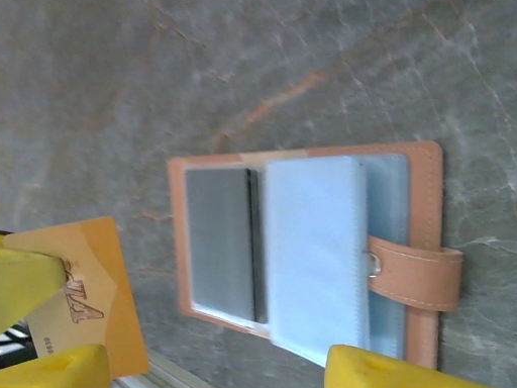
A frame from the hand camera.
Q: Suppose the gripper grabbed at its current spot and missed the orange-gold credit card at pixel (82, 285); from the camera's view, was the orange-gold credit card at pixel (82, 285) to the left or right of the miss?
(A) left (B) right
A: A
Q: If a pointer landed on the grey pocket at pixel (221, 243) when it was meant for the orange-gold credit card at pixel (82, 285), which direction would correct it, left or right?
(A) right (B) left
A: B
